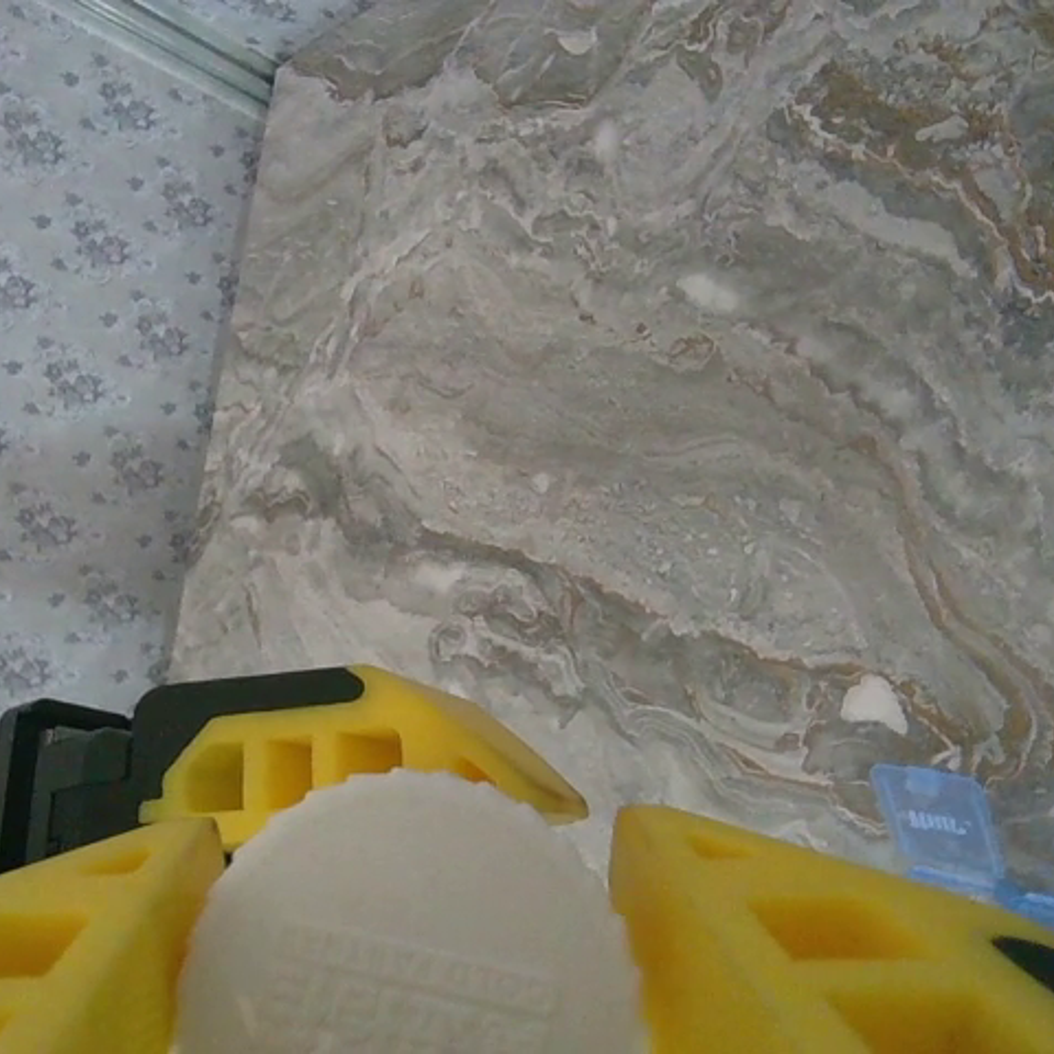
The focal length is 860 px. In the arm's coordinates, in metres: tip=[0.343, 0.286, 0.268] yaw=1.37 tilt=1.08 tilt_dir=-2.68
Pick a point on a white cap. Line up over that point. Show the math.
White cap: at (402, 912)
Spot straight below the gripper: (419, 852)
Offset right in the picture ≈ 0.013 m
Offset up in the picture ≈ -0.004 m
Picture right, in the arm's axes = (cos(yaw), sin(yaw)) = (cos(1.37), sin(1.37)) = (0.199, 0.980)
Picture up, in the arm's axes = (-sin(yaw), cos(yaw)) = (-0.980, 0.199)
Move = offset right × picture right + offset up × picture up = 0.013 × (0.199, 0.980) + (-0.004) × (-0.980, 0.199) = (0.007, 0.012) m
New position = tip + move = (0.343, 0.286) + (0.007, 0.012) = (0.350, 0.298) m
Distance to move = √(0.007² + 0.012²) = 0.014 m
Lined up already (within 0.02 m)? 0.014 < 0.02, so yes
